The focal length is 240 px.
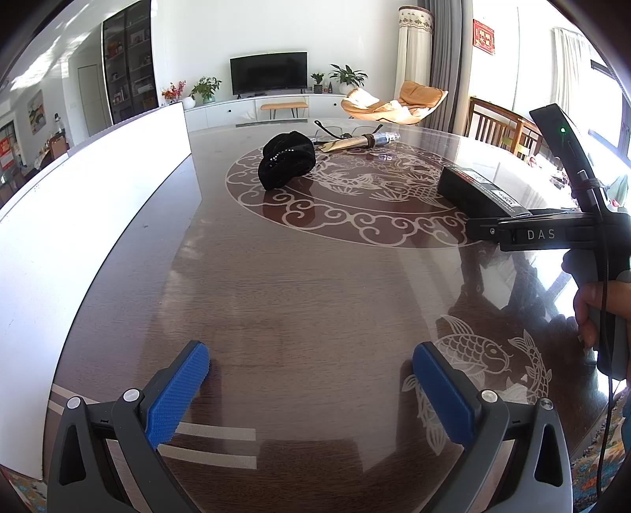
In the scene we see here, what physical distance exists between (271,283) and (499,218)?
181 mm

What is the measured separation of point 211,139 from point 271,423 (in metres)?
0.51

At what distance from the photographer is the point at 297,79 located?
2114 millimetres

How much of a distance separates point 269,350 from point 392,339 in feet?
0.21

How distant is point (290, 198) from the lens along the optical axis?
0.725 feet

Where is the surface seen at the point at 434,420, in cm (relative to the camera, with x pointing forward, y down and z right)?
(8.8, 6.9, 5.9)

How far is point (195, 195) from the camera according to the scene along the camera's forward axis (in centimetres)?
23.6

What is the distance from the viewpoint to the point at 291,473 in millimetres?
75

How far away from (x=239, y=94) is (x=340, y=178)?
2930 millimetres

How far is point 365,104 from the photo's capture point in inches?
70.71

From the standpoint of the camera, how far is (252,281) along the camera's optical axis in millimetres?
150

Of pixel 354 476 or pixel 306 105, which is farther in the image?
pixel 306 105

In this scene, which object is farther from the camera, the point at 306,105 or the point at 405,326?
the point at 306,105

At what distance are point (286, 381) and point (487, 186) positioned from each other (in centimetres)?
25.6

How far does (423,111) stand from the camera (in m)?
1.54

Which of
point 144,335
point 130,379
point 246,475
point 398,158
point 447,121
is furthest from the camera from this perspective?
point 447,121

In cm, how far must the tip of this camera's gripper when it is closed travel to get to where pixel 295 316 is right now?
1.4

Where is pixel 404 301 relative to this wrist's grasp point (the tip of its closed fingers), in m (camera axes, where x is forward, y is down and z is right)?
(0.007, -0.019, 0.058)

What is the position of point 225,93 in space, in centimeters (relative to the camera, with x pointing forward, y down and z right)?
(216.8, -216.1, -99.6)

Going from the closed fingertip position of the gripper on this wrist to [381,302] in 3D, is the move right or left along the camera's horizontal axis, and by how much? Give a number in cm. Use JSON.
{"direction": "right", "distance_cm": 4.3}

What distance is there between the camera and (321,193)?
8.95 inches

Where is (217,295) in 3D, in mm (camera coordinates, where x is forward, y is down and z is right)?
(141, 13, -57)

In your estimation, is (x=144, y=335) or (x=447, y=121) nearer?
(x=144, y=335)

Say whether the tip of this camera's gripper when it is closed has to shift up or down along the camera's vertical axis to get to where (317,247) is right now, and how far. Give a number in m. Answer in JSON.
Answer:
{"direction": "up", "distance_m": 0.054}

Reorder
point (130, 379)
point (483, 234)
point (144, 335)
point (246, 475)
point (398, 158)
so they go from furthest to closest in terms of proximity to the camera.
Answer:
1. point (398, 158)
2. point (483, 234)
3. point (144, 335)
4. point (130, 379)
5. point (246, 475)

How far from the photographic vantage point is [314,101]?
2.21 metres

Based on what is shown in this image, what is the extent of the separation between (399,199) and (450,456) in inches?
8.63
